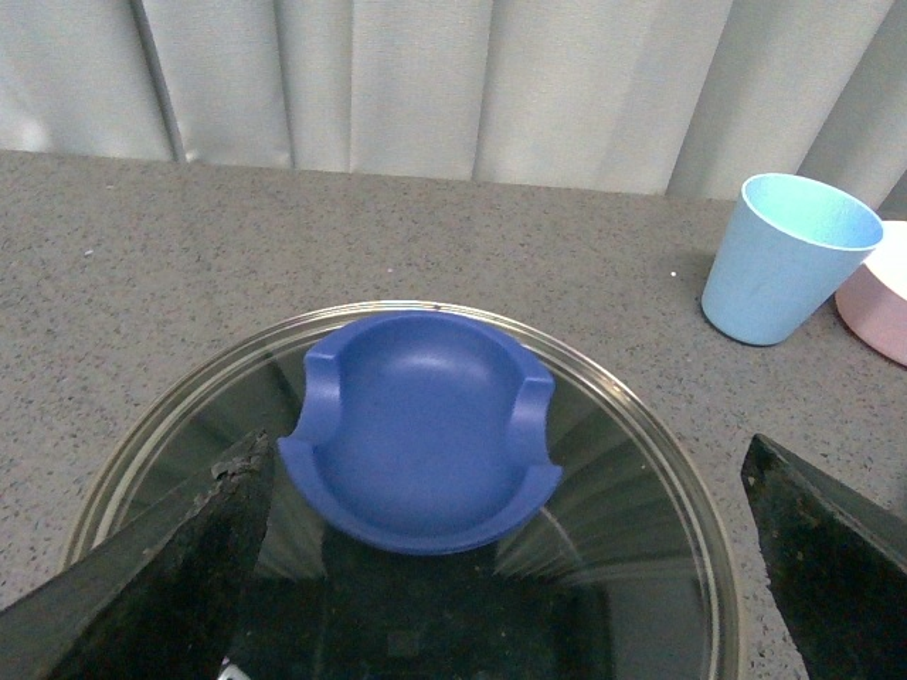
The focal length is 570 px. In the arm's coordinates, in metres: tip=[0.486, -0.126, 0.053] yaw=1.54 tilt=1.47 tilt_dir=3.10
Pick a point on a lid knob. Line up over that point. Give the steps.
Lid knob: pixel (418, 434)
Where the gripper would land: (500, 495)
Offset right in the image ≈ -0.016 m
Offset up in the image ≈ 0.015 m
Image right, in the arm's axes = (cos(yaw), sin(yaw)) = (cos(1.54), sin(1.54)) = (0.031, 1.000)
Image up, in the arm's axes = (-sin(yaw), cos(yaw)) = (-1.000, 0.031)
Move = offset right × image right + offset up × image up = -0.016 × (0.031, 1.000) + 0.015 × (-1.000, 0.031) = (-0.015, -0.016) m
Goal = tip + move = (0.486, -0.126) + (-0.015, -0.016) = (0.471, -0.142) m
Distance to move = √((-0.015)² + (-0.016)²) = 0.022 m
Lined up already (within 0.02 m)? 0.022 ≥ 0.02, so no
